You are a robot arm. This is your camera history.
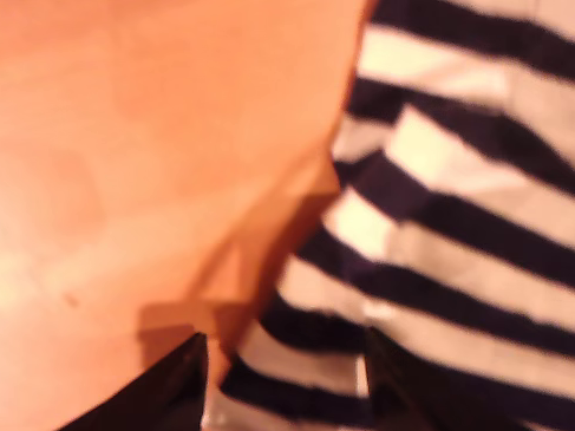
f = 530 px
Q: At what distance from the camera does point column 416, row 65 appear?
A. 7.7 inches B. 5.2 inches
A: B.
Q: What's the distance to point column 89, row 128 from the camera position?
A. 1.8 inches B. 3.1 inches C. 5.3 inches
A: C.
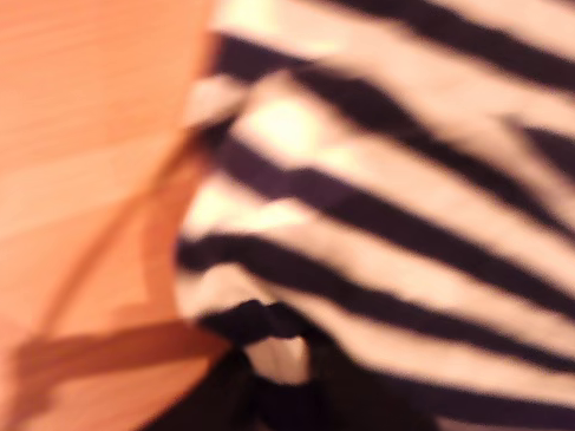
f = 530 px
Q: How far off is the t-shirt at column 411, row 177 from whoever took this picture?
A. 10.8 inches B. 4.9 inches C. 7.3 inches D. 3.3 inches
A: B.
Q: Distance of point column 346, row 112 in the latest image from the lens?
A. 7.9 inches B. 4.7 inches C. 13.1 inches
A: B.
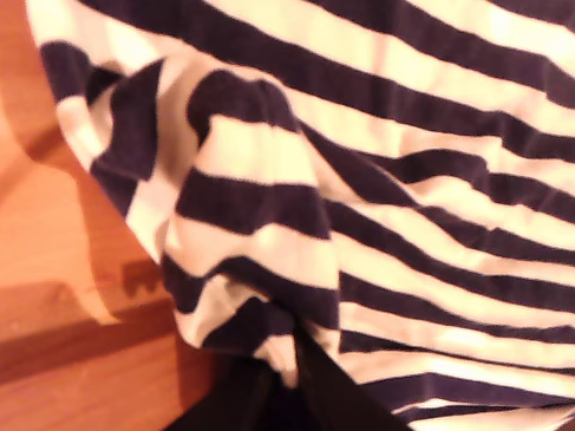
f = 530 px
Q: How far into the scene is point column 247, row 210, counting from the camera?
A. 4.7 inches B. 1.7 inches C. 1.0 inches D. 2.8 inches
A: A.
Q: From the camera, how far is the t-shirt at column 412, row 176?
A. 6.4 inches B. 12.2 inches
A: A.
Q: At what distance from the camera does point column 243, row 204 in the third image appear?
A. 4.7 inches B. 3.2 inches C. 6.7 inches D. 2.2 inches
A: A.
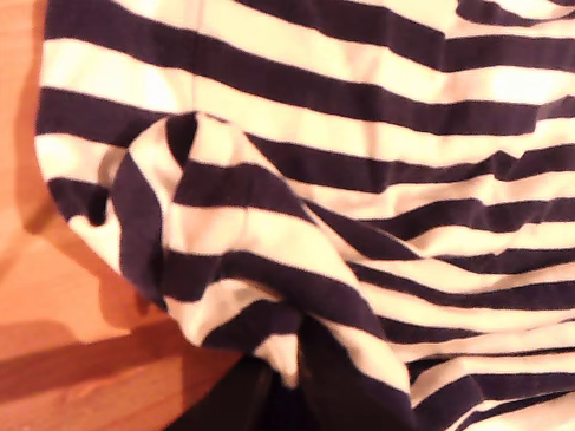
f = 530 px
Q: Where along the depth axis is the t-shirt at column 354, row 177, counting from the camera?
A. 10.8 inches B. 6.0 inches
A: B.
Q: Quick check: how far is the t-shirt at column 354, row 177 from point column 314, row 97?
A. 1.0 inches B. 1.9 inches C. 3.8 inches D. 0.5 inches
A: A.
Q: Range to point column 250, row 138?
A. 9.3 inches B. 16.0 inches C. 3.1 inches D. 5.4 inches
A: D.
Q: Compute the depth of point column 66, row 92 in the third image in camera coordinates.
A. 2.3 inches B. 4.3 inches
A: B.
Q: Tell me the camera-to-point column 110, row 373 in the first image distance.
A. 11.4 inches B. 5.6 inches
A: B.
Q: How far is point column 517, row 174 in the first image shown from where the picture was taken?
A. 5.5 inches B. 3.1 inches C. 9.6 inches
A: A.
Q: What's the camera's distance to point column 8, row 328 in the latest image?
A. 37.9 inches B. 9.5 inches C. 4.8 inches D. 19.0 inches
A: C.
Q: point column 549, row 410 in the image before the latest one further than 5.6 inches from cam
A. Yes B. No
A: A.
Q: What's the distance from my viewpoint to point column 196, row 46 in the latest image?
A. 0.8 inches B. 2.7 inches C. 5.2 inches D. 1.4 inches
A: C.
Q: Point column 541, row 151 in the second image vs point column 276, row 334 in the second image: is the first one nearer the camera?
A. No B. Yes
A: A.
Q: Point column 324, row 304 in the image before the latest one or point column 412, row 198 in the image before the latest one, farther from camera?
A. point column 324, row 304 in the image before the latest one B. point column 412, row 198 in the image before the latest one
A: B.
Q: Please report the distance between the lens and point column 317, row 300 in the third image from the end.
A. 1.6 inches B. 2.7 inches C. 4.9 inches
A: C.
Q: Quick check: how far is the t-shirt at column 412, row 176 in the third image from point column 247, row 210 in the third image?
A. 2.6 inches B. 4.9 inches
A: A.
